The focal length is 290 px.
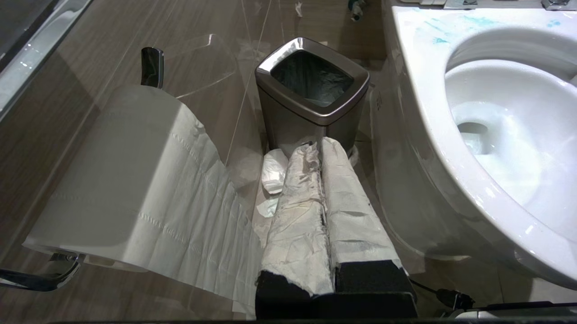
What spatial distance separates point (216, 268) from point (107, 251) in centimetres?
12.5

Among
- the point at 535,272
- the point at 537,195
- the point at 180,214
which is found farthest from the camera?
the point at 537,195

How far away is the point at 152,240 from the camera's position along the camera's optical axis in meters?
0.168

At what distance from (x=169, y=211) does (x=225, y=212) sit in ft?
0.289

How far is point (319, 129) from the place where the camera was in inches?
23.89

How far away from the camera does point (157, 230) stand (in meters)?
0.173

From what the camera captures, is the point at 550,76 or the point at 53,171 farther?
the point at 550,76

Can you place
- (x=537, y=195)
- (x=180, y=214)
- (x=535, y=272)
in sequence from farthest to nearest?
(x=537, y=195) > (x=535, y=272) > (x=180, y=214)

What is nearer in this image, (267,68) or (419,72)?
(419,72)

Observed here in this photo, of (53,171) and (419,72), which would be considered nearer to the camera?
(53,171)

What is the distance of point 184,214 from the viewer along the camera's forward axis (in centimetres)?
20.0

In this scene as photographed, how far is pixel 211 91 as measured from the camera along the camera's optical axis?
45.3cm

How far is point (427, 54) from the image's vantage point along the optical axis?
1.529 feet

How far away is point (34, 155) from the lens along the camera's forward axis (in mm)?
194

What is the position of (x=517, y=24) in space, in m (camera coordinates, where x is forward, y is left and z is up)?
(0.494, -0.387, 0.238)

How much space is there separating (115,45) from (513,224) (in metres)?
0.449

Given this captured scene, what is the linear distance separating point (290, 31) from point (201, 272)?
95.1 cm

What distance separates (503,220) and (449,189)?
66 millimetres

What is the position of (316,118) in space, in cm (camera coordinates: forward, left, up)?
(58.0, -5.5, 9.2)

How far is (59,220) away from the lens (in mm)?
149

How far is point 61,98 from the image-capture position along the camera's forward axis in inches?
8.20

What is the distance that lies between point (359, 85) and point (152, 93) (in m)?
0.491

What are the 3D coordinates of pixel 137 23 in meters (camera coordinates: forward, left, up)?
(0.271, 0.140, 0.131)
